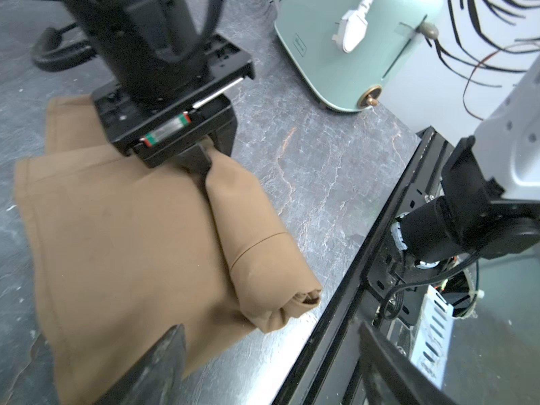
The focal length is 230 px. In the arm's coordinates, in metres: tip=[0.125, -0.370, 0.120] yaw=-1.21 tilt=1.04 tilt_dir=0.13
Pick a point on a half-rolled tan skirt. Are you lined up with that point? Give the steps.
Half-rolled tan skirt: pixel (124, 228)
Going straight down, the gripper lands at: (226, 337)
Error right in the image ~ -0.087 m
Error up in the image ~ 0.070 m
Image right, in the arm's axes = (cos(yaw), sin(yaw)) = (cos(-1.21), sin(-1.21)) = (0.353, -0.936)
Image up, in the arm's axes = (-sin(yaw), cos(yaw)) = (0.936, 0.353)
Move = error right * image right + error up * image up = -0.087 * (0.353, -0.936) + 0.070 * (0.936, 0.353) = (0.035, 0.106) m
Goal = tip + move = (0.125, -0.370) + (0.035, 0.106) = (0.160, -0.264) m
Distance to move = sqrt(0.035**2 + 0.106**2) = 0.112 m
Lined up (within 0.02 m)? 0.112 >= 0.02, so no
